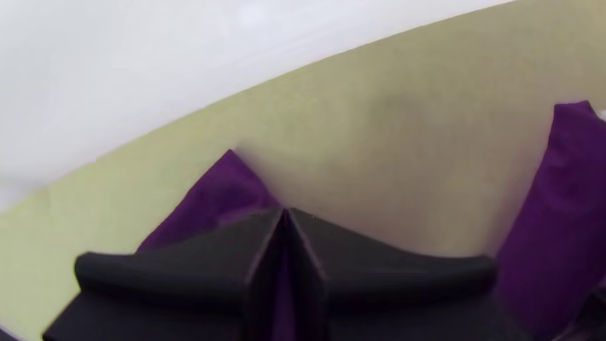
Question: What distance separates the t-shirt at (223, 190) from the camera (cm)? Use a full sentence.
Answer: In camera coordinates, the t-shirt at (223, 190) has a depth of 14.9 cm.

Question: Between point (364, 201) and point (51, 232), which is at greater depth? Use a full sentence.
Answer: In terms of distance to the camera, between point (364, 201) and point (51, 232) the larger belongs to point (51, 232).

Question: Point (40, 193) is how far from the camera (cm)? Use a full sentence.
Answer: Seen from the camera, point (40, 193) lies at a depth of 19.8 cm.

Question: For point (37, 87) and point (156, 205), how much farther from the camera is the first (cm)? Use a full sentence.
Answer: Compared with point (156, 205), point (37, 87) is farther from the lens by 4.9 cm.

Question: Which sits closer to the camera, point (212, 171) or point (180, 66), in this frame? Use a full sentence.
Answer: Measured from the camera, the closer of point (212, 171) and point (180, 66) is point (212, 171).

